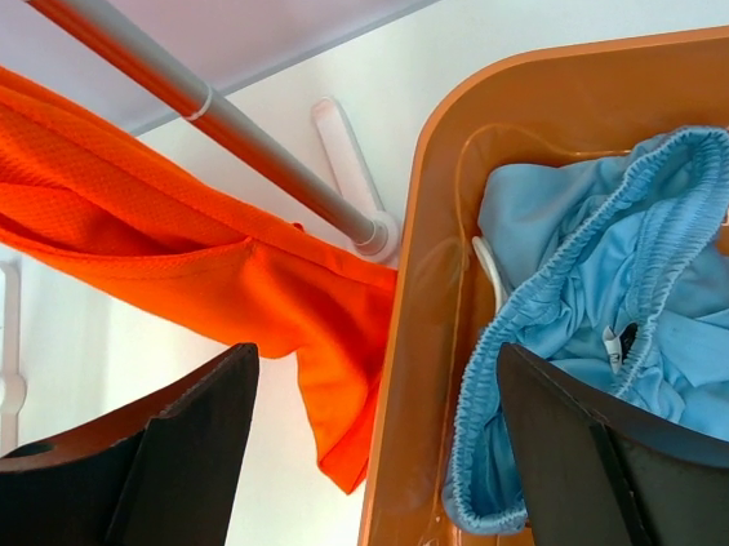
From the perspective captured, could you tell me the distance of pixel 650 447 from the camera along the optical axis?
7.1 centimetres

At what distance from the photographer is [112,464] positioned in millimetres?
71

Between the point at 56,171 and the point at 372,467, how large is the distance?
207mm

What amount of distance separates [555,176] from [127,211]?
0.308m

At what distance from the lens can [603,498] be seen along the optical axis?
79 millimetres

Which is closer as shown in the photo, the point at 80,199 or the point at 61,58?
the point at 80,199

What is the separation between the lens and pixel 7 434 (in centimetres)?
61.3

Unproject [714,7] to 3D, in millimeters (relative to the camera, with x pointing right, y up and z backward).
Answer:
(314, 239, -447)

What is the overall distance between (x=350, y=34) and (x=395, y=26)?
0.058 m

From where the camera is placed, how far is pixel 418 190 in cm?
31.4

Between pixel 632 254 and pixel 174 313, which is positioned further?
pixel 632 254

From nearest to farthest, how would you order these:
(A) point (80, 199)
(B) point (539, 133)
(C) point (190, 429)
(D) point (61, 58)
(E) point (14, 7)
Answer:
(C) point (190, 429)
(A) point (80, 199)
(B) point (539, 133)
(E) point (14, 7)
(D) point (61, 58)

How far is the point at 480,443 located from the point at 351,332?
0.123m

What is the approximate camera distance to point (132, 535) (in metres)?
0.076

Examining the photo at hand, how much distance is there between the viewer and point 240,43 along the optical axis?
61.7 centimetres

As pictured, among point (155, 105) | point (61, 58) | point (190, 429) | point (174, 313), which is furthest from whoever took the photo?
point (155, 105)

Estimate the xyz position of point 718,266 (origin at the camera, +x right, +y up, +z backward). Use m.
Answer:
(0.234, 0.004, -0.324)

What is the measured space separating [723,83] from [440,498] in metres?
0.322

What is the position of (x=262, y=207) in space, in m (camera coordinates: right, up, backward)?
(-0.114, 0.074, -0.575)

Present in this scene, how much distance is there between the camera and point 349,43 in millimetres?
603

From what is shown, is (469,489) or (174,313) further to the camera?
(469,489)

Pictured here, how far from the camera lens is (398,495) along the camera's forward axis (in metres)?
0.292

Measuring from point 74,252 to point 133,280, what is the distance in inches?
0.88
